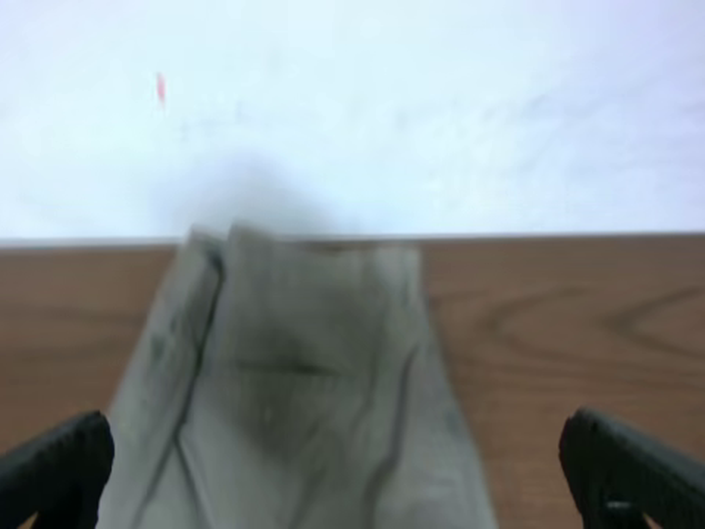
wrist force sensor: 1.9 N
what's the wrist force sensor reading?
1.9 N
Please tell me the depth of the spot at pixel (93, 78) as seen from the camera. In millimetres, please.
341 mm
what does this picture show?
a blurry view of a crumpled grayish-green piece of fabric on a brown wood-grain surface, with a white area above it and dark gripper fingers at the lower edges.
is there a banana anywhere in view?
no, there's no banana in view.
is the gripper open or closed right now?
it's open
